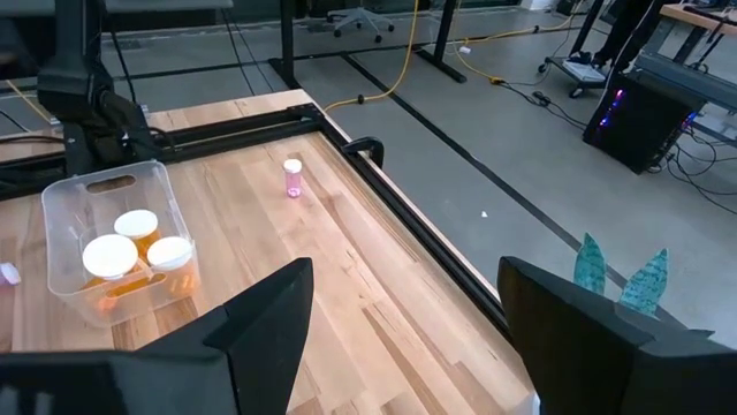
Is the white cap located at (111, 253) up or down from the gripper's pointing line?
down
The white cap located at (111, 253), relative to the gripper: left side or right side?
left
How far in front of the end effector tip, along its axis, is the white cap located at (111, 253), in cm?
24.3 centimeters
